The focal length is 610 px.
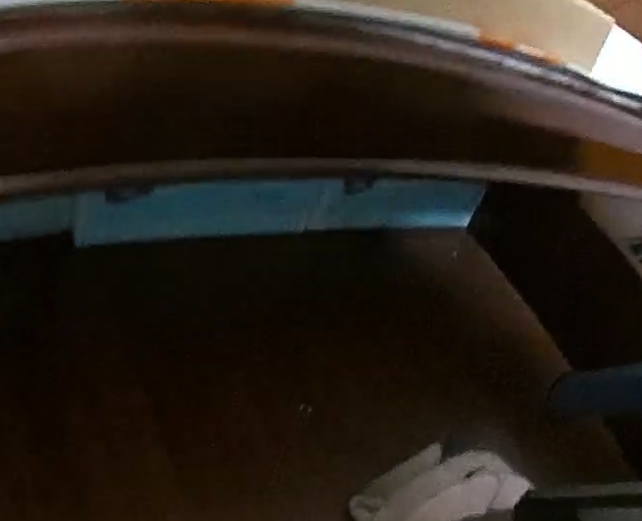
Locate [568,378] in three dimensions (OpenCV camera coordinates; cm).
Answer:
(10.3, 4.0, 23.0)

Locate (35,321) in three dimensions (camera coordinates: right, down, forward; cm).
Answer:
(-12.4, 2.4, 24.2)

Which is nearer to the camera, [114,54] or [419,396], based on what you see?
[114,54]

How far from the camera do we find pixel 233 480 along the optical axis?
21.8 cm

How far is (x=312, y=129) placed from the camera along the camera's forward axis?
19.3cm

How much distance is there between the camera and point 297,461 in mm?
235

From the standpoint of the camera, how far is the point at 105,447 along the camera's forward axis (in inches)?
8.22

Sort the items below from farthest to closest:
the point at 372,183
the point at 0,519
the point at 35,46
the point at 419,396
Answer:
the point at 372,183 → the point at 419,396 → the point at 0,519 → the point at 35,46

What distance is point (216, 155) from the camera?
187mm

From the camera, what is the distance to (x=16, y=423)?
20.2 centimetres

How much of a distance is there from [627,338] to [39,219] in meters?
0.32

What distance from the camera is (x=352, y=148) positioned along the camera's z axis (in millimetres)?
210

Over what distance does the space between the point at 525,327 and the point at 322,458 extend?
185 millimetres

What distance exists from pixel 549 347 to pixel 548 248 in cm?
6.0

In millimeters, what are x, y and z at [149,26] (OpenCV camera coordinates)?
(-37, -59, 136)

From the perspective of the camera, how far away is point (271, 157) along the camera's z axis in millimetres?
197

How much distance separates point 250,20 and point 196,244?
0.18 metres

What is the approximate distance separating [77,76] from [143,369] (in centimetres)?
14.3

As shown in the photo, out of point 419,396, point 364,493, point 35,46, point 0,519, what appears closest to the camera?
point 35,46

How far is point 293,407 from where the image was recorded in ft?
0.83

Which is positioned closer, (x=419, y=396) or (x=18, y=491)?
(x=18, y=491)

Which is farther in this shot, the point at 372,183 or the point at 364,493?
the point at 372,183

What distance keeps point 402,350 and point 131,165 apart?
180mm
